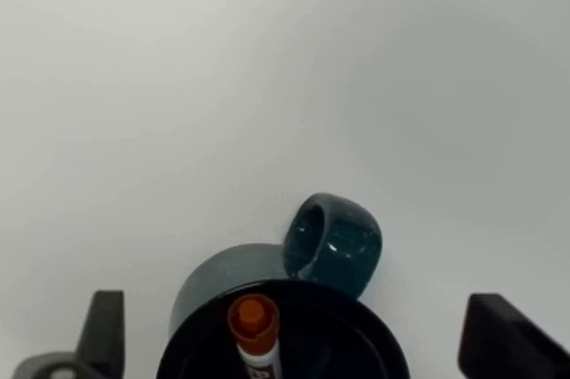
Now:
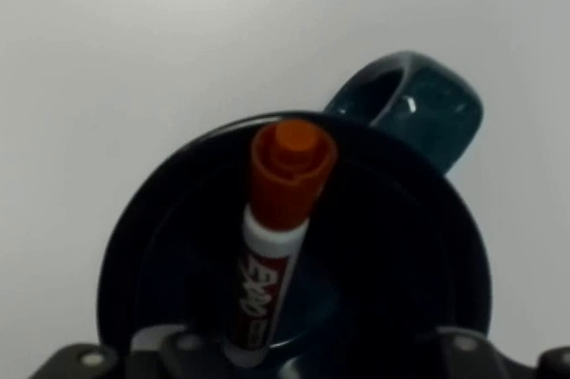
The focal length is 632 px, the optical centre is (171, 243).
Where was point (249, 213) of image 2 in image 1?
[239, 347]
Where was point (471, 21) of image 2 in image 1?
[387, 135]
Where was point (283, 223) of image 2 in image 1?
[261, 351]
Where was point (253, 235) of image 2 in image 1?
[246, 358]
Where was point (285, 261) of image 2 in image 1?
[270, 366]
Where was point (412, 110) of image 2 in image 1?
[333, 252]
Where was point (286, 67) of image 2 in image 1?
[258, 197]
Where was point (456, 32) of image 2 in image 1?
[378, 145]
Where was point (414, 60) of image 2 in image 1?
[331, 206]
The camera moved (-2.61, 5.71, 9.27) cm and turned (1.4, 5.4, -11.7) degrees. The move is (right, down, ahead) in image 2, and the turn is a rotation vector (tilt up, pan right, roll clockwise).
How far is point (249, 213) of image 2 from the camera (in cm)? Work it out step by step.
Same point in image 1: (239, 347)
Lens distortion: small
With the camera's turn undone = (239, 347) rotated by (-1.4, -5.4, 11.7) degrees = (156, 368)
Shift in y = 368 - 213 = 155 px
Pixels from centre = 368 - 243 = 125 px
Depth = (focal length * move down - pixels from centre * move ahead) / shift = (632 * 5.71 - 125 * 9.27) / 155 = (3608.72 - 1158.75) / 155 = 2449.97 / 155 = 15.8 cm
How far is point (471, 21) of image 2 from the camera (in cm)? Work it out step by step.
Same point in image 1: (387, 135)
Lens distortion: small
With the camera's turn undone = (387, 135) rotated by (-1.4, -5.4, 11.7) degrees = (337, 192)
Shift in y = 192 - 21 = 171 px
Pixels from centre = 192 - 243 = -51 px
Depth = (focal length * move down - pixels from centre * move ahead) / shift = (632 * 5.71 - (-51) * 9.27) / 171 = (3608.72 - (-472.77)) / 171 = 4081.49 / 171 = 23.9 cm
